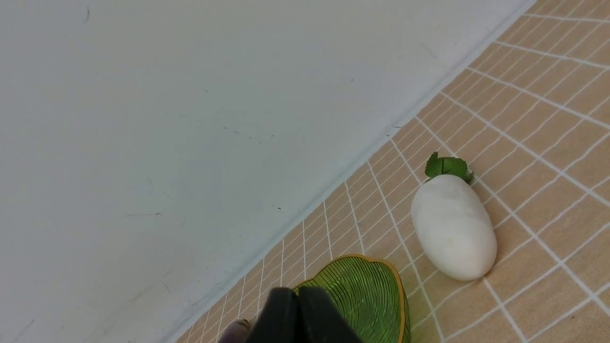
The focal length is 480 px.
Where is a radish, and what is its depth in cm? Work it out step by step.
Pixel: (449, 214)
Edge pixels: (415, 231), (482, 205)
Apparent size = sqrt((482 - 415)**2 + (231 - 205)**2) = 72 px
Actual size ~ 5.5 cm
Distance from the camera = focal length * actual size / apparent size = 480 * 5.5 / 72 = 36.7 cm
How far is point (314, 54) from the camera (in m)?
0.699
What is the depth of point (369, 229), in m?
0.569
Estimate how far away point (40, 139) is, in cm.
75.0
